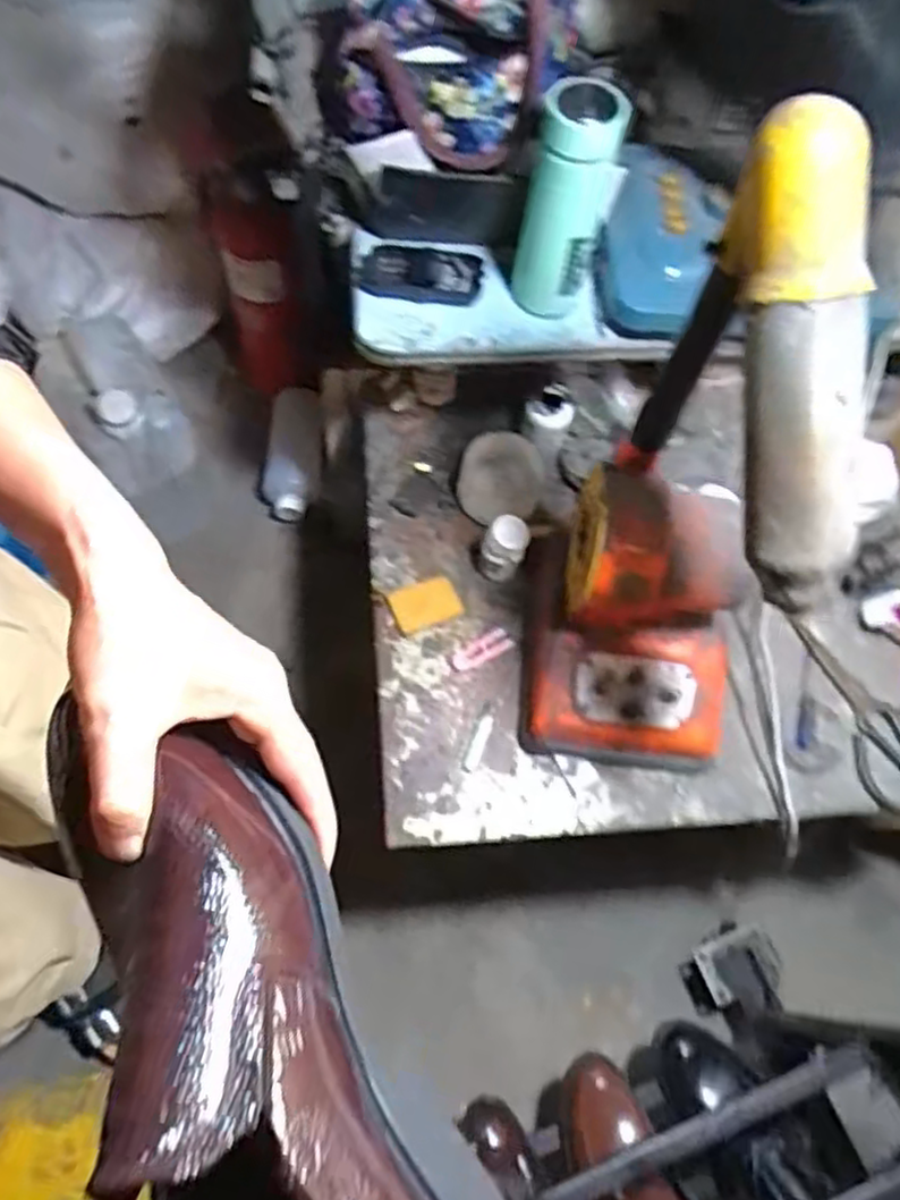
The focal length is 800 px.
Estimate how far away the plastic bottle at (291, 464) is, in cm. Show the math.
Endpoints: (304, 388), (284, 523)
Physical size ≈ 21.7 cm
Size in the image = sqrt((304 - 284)^2 + (523 - 388)^2) = 136 px
Depth = focal length * physical size / size in the image = 800 * 21.7 / 136 = 127.6 cm
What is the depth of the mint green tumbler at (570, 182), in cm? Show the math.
Endpoints: (592, 75), (546, 318)
Physical size ≈ 22.0 cm
Size in the image = sqrt((592 - 546)^2 + (318 - 75)^2) = 247 px
Depth = focal length * physical size / size in the image = 800 * 22.0 / 247 = 71.3 cm
